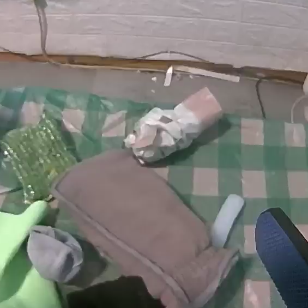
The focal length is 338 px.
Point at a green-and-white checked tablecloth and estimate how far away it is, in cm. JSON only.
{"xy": [295, 156], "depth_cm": 37.7}
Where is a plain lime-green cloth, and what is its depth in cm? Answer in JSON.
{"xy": [11, 271], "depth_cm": 29.5}
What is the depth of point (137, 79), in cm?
104.0
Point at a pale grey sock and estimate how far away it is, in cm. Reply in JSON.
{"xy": [52, 252], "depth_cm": 28.2}
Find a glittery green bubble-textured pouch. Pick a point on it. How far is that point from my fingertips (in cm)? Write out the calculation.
Where the fingertips would meet: at (119, 209), depth ≈ 12.9 cm
Glittery green bubble-textured pouch: at (36, 159), depth ≈ 38.3 cm
Ahead = object depth - fingertip depth = 38.3 - 12.9 = 25.4 cm
Right of the fingertips ≈ -9.5 cm
Down from the fingertips ≈ 1.3 cm
Distance = sqrt(ahead^2 + right^2 + down^2) = sqrt(25.4^2 + (-9.5)^2 + 1.3^2) = 27.1 cm
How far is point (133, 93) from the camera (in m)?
1.00
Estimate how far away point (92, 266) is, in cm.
31.7
